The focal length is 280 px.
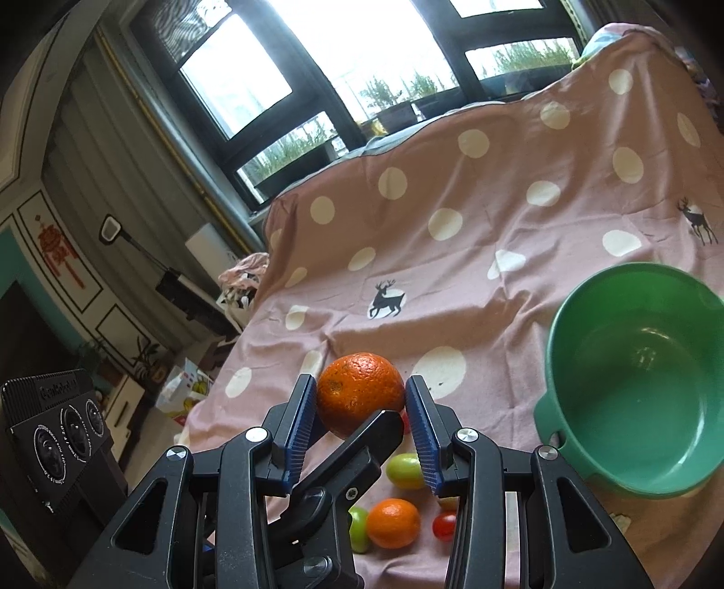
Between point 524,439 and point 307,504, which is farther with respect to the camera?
point 524,439

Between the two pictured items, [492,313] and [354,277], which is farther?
[354,277]

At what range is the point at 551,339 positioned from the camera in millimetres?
171

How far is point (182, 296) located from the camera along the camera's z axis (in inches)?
47.69

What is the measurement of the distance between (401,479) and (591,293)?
0.233 metres

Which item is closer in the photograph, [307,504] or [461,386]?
[307,504]

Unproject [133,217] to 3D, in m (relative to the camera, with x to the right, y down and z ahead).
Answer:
(-1.338, -0.549, 1.168)

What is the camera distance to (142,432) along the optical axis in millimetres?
1414

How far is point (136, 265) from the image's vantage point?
1.469 m

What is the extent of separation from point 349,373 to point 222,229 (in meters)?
1.296

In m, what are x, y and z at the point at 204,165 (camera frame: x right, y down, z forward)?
(-0.761, -0.711, 1.070)

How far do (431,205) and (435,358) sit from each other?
1.074 ft

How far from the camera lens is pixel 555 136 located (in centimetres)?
35.7

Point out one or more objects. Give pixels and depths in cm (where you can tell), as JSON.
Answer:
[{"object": "orange", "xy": [357, 389], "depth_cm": 11.1}, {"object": "cloth", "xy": [452, 295]}, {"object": "bowl", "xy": [556, 344], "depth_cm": 17.2}]

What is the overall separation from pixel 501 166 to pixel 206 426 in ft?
2.412

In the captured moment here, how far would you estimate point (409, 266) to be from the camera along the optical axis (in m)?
0.487

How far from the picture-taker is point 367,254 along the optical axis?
0.595 m

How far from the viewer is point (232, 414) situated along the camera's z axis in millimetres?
426
